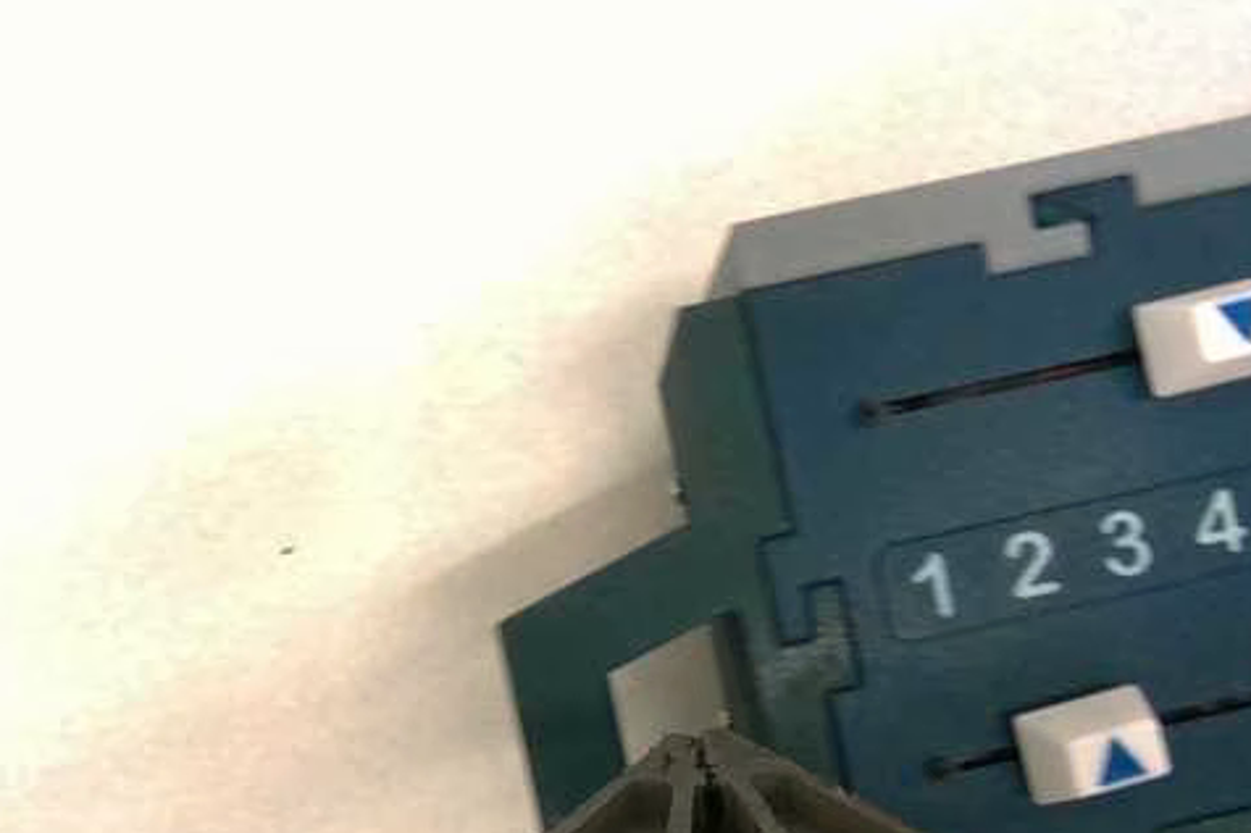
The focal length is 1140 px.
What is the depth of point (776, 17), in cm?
24.3
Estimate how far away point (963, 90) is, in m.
0.24
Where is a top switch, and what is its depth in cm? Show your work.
Position in the image: (1220, 332)
Opposite edges: (1207, 290), (1229, 382)
Size in pixels = sqrt((1229 - 1207)^2 + (382 - 290)^2) = 95 px
Actual size: about 1.4 cm
Distance = focal length * actual size / size in pixels = 1140 * 1.4 / 95 = 16.8 cm
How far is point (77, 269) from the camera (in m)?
0.24
